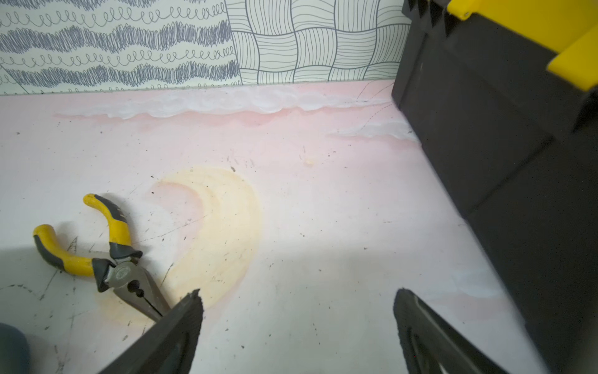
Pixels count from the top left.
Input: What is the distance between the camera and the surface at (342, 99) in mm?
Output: 355mm.
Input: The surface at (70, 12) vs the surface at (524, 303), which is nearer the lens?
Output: The surface at (524, 303).
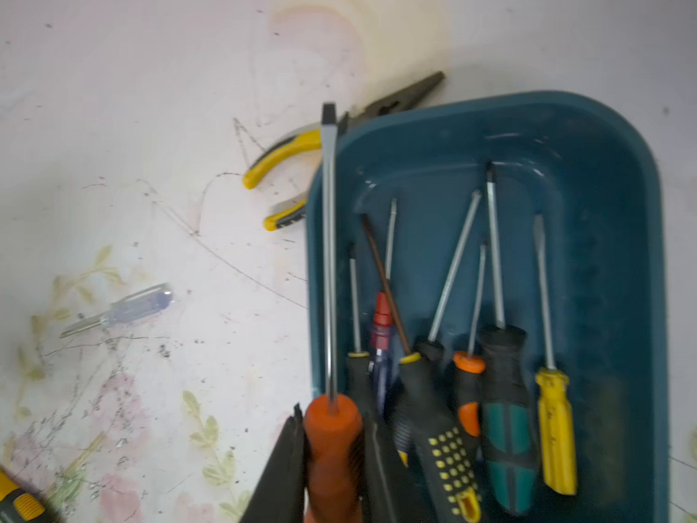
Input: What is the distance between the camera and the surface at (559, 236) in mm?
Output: 209mm.
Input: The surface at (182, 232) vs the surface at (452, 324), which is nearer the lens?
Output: The surface at (452, 324).
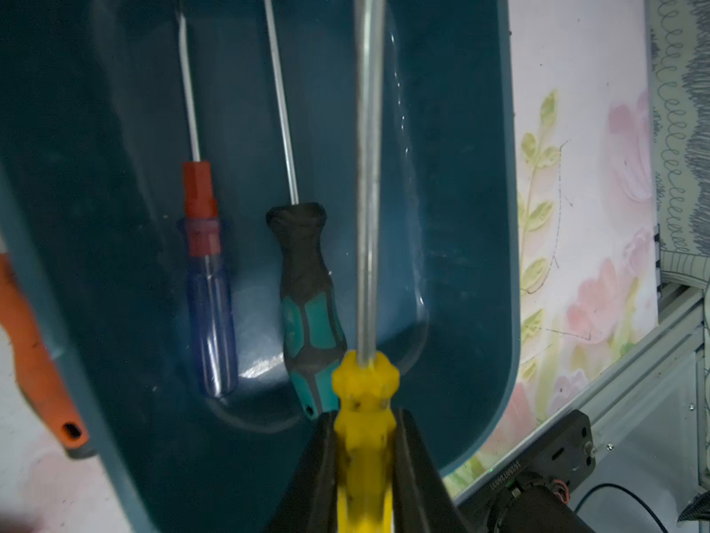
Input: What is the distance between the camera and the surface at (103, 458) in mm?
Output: 94mm.
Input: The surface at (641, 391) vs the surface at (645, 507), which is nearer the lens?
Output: The surface at (641, 391).
